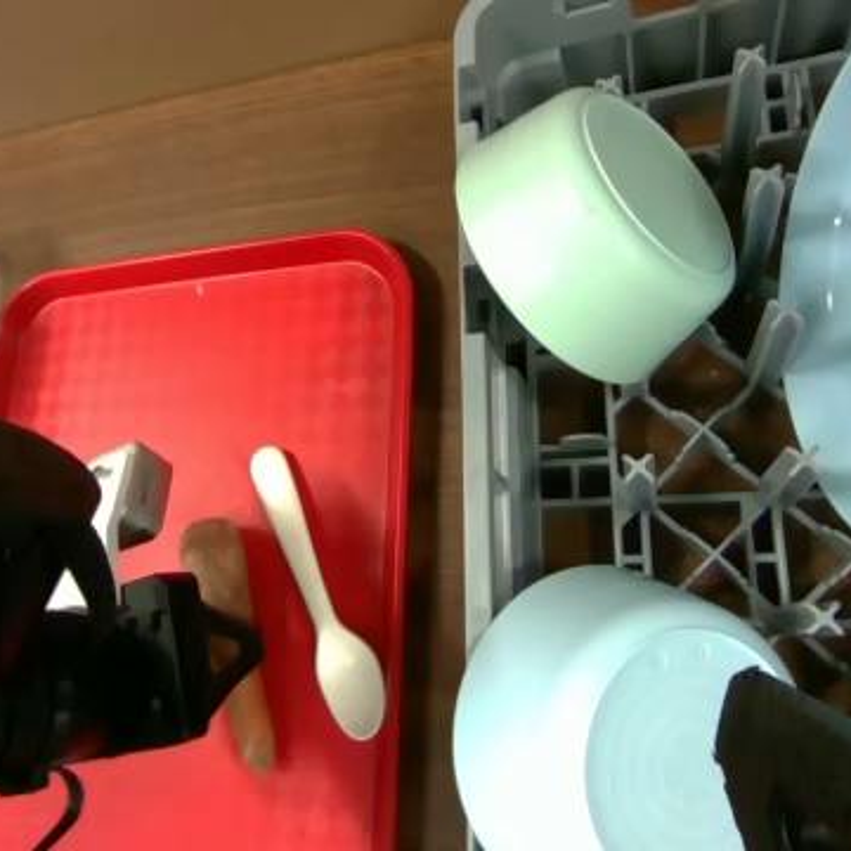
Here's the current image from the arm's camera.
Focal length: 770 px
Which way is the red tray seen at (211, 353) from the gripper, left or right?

left

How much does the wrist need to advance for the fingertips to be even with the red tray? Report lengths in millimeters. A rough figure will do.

364

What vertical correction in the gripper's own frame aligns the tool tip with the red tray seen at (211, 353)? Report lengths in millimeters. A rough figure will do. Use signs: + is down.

81

